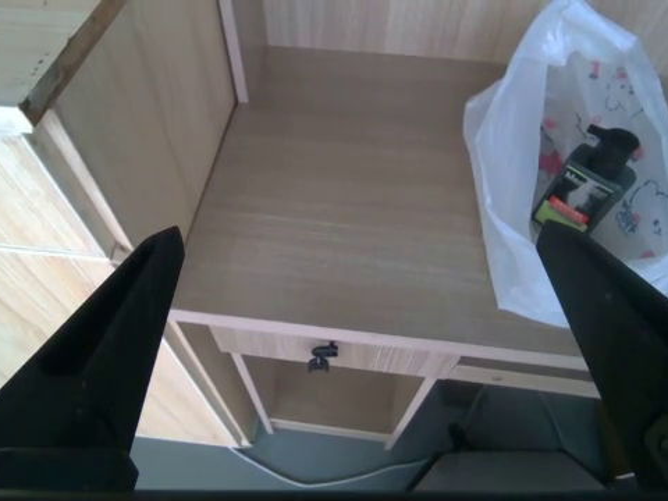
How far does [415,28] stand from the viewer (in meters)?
0.664

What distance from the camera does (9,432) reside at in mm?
69

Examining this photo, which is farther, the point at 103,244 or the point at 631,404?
the point at 103,244

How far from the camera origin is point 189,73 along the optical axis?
460 mm

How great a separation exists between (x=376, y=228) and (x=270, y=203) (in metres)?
0.123

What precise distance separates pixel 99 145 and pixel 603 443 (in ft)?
3.802

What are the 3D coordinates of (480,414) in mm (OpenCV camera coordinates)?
(333, 375, 1076)

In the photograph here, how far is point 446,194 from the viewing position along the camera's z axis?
0.551 metres

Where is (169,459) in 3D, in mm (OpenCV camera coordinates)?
(-362, 458, 994)

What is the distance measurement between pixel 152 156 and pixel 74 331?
0.342m

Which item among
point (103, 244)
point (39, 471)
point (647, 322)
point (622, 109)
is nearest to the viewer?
point (39, 471)

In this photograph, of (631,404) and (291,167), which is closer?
(631,404)

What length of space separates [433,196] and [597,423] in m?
0.848

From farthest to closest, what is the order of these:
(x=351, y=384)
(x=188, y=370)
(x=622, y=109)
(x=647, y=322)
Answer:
(x=351, y=384) → (x=188, y=370) → (x=622, y=109) → (x=647, y=322)

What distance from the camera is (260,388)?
2.683 feet

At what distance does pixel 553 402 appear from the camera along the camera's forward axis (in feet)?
3.609

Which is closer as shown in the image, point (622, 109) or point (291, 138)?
point (622, 109)

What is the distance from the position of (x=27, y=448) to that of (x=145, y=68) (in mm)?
364

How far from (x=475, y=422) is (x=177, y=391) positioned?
27.89 inches

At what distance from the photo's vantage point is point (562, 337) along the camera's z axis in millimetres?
450

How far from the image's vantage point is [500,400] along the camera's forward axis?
1.096 m

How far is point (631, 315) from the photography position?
96mm

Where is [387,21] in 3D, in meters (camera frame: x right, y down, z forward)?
(0.073, -0.319, 0.660)
